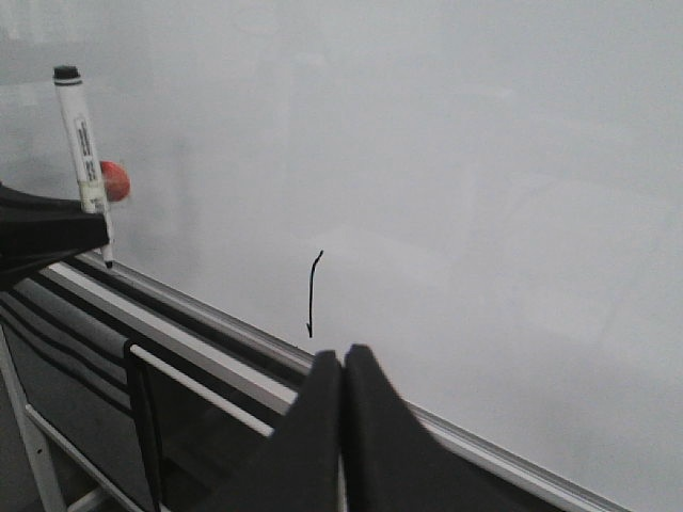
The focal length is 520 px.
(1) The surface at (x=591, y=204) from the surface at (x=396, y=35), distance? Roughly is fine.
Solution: The distance is about 13 centimetres.
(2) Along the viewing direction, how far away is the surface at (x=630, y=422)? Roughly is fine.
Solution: The depth is 27 centimetres.
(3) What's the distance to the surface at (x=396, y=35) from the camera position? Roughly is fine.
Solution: Maybe 28 centimetres.
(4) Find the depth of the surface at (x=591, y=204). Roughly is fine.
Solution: Roughly 24 centimetres.
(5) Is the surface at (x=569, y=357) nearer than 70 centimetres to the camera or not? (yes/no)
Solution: Yes.
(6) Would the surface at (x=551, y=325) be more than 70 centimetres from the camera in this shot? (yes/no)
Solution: No.
